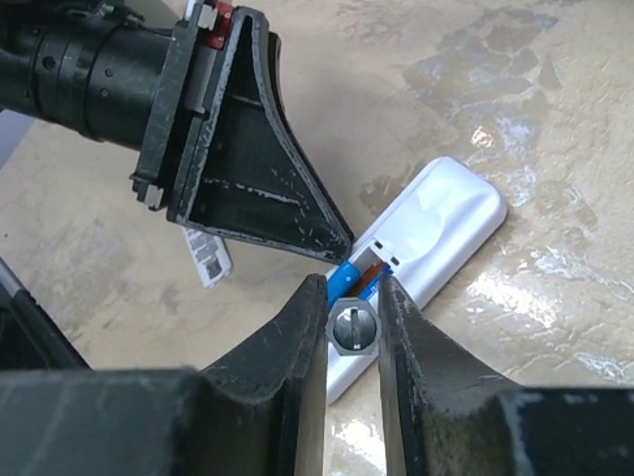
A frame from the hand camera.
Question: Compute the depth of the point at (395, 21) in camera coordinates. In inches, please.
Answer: 13.2

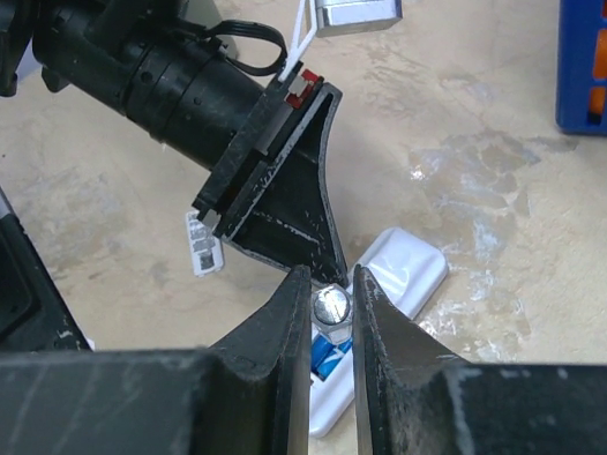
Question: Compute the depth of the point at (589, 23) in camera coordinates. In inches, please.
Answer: 8.6

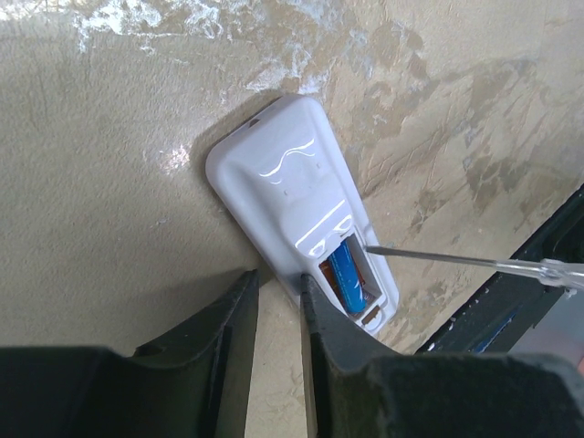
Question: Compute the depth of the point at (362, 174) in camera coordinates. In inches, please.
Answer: 6.8

